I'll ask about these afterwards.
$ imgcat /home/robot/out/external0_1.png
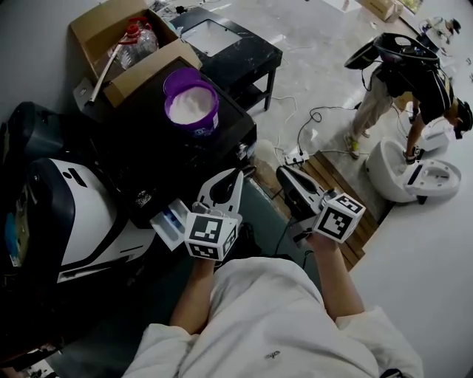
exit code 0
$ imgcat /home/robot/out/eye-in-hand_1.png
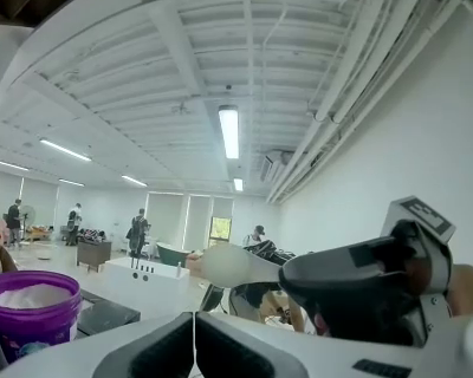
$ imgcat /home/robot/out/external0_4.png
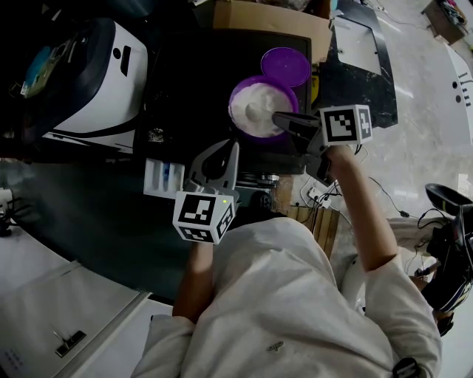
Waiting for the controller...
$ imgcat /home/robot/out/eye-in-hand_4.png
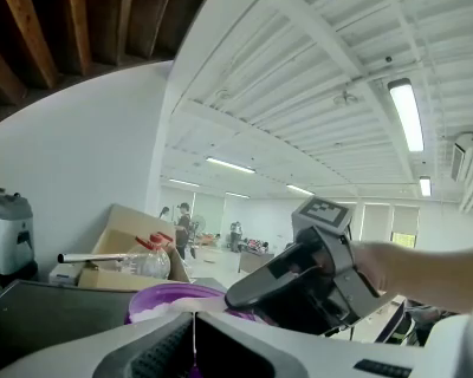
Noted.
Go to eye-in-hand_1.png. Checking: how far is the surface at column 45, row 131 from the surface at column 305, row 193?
5.12 m
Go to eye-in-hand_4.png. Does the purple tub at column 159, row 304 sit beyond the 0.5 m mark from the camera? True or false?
False
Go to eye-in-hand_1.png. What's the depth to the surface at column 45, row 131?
2.13 m
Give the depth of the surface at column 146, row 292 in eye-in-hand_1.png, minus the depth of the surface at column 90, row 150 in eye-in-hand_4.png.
1.20 m
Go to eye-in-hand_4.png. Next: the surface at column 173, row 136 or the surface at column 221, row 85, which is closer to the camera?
The surface at column 221, row 85
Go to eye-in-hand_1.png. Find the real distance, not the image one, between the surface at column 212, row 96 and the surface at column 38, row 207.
5.08 m
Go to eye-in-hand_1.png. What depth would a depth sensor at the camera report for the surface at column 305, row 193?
3.58 m
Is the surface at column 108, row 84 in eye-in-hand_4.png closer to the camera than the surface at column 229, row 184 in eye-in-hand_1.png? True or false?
True
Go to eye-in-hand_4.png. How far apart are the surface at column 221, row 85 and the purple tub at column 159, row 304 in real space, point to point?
2.26 m
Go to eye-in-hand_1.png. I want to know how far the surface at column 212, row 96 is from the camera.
1.76 m
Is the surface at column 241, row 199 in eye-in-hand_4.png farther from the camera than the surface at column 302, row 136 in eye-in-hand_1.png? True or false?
True
